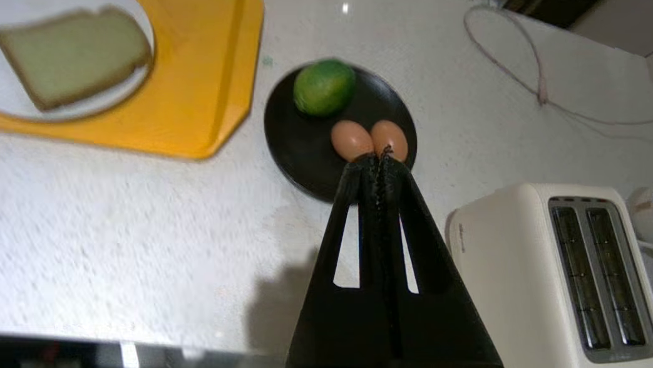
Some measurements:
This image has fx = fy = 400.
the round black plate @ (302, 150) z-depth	49.6 centimetres
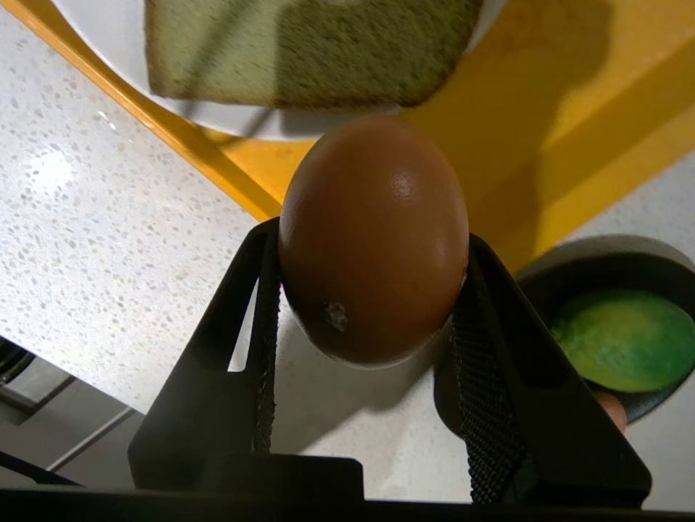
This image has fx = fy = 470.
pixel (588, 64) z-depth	24.1 centimetres
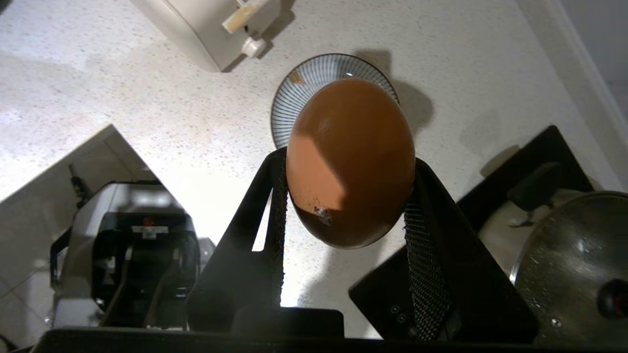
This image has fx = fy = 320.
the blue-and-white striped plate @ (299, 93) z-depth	42.5 centimetres
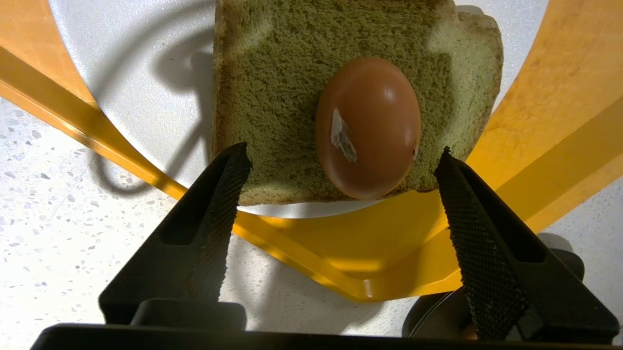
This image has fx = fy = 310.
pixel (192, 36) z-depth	12.3 centimetres
